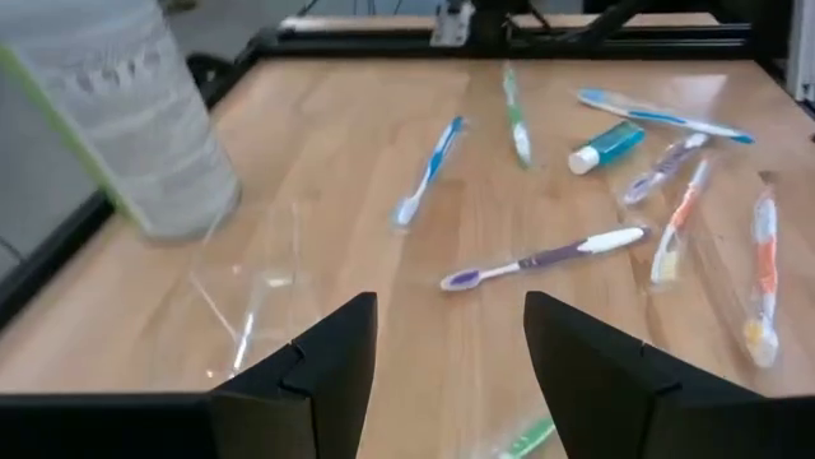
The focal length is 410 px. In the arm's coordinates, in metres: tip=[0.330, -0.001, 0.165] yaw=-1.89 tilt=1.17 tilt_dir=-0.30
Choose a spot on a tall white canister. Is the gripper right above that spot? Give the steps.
Tall white canister: at (127, 128)
Spot straight below the gripper: below the image
Gap right in the image ≈ -0.220 m
Gap up in the image ≈ 0.204 m
Image right, in the arm's axes = (cos(yaw), sin(yaw)) = (cos(-1.89), sin(-1.89)) = (-0.314, -0.949)
Image up, in the arm's axes = (-sin(yaw), cos(yaw)) = (0.949, -0.314)
Move = gap right × image right + gap up × image up = -0.220 × (-0.314, -0.949) + 0.204 × (0.949, -0.314) = (0.263, 0.145) m
Target = tip + move = (0.330, -0.001) + (0.263, 0.145) = (0.593, 0.144) m
Length of the move = √(0.263² + 0.145²) = 0.300 m
Lined up (within 0.02 m)? 0.300 ≥ 0.02, so no
